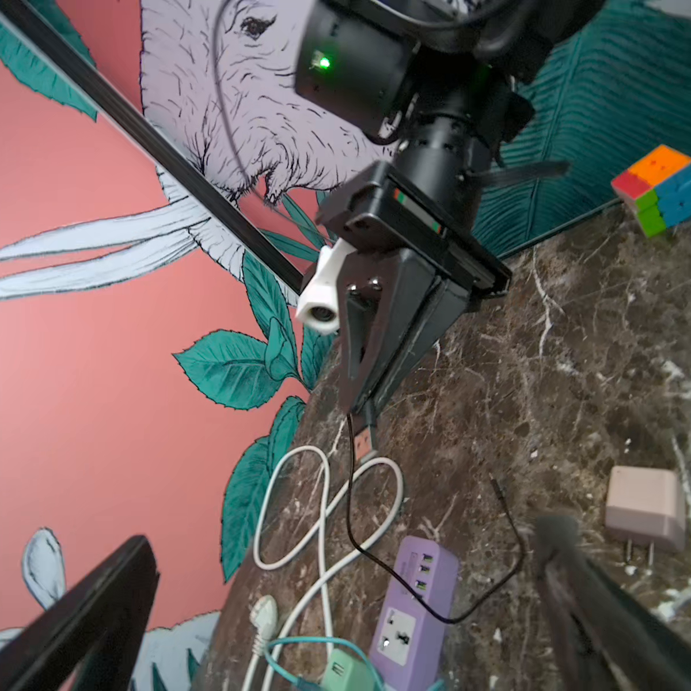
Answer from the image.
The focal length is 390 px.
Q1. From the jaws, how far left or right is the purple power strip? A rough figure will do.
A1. 6 cm to the right.

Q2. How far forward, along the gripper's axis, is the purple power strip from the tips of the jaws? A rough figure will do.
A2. 12 cm.

